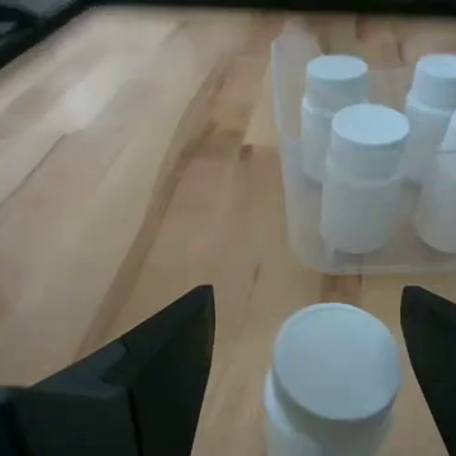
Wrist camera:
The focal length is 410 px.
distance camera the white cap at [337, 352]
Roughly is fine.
121 millimetres or so.

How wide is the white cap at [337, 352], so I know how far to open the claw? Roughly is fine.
I'd estimate 37 millimetres.

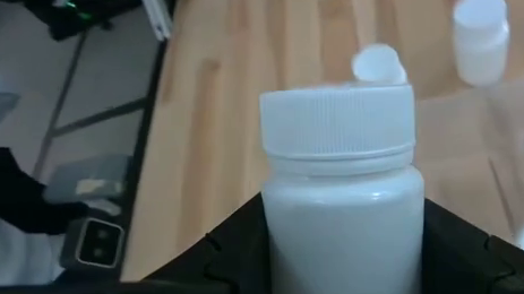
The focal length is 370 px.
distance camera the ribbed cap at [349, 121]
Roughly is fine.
66 millimetres or so.

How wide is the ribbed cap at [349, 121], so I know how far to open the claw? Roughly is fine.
I'd estimate 13 millimetres.

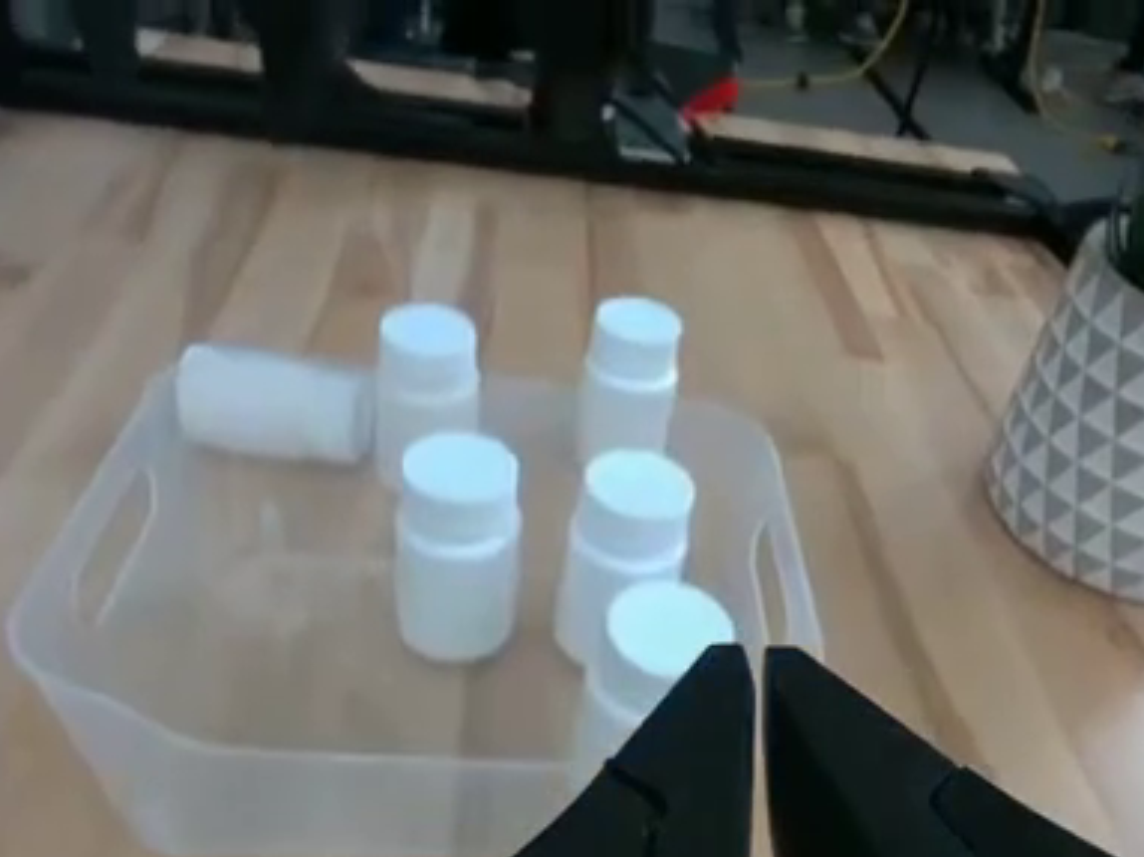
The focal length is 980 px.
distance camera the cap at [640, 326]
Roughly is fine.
393 millimetres or so.

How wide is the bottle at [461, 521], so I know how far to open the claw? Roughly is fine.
I'd estimate 37 millimetres.

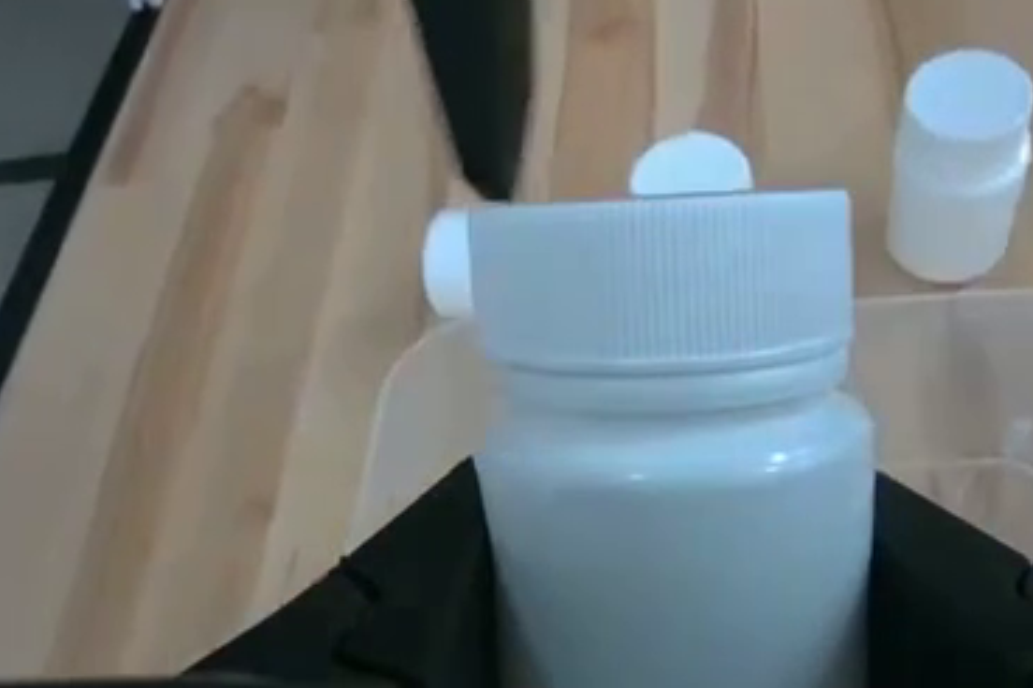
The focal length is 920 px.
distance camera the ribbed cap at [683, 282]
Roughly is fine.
71 millimetres or so.

